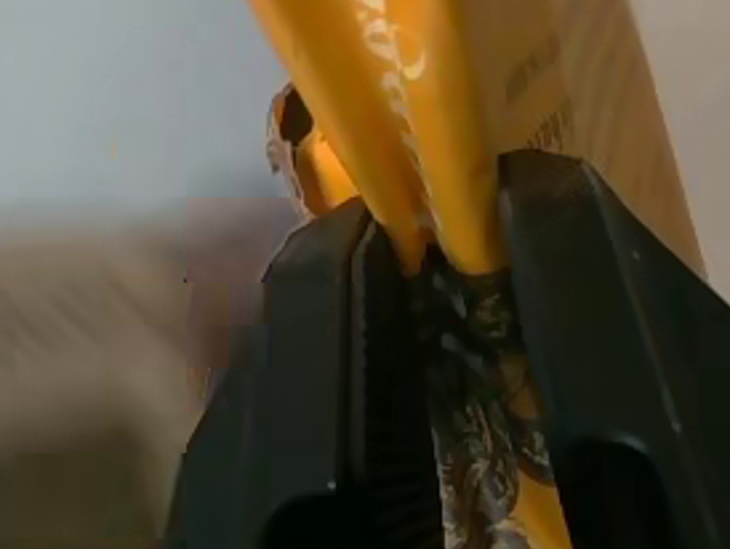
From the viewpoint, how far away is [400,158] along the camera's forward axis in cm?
8.6

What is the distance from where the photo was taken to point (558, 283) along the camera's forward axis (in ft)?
0.247

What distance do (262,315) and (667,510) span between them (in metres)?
0.033

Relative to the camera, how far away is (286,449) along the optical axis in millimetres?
72

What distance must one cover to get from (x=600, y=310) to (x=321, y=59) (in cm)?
2.9

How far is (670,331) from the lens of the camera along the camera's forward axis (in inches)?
2.86

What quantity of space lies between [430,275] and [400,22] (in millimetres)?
22

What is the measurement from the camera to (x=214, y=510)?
0.071 metres

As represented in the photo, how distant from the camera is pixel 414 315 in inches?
3.61

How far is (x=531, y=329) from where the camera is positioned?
0.242ft

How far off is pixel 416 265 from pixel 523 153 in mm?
13

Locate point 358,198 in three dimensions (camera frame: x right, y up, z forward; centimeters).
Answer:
(0.0, 0.7, 9.1)

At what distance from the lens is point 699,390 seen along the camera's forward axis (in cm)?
6.9

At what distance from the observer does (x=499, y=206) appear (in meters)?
0.084

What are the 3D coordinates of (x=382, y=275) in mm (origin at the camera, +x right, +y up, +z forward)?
(2, 0, 86)

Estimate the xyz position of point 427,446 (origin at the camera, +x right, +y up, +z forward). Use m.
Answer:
(0.005, -0.013, 0.086)
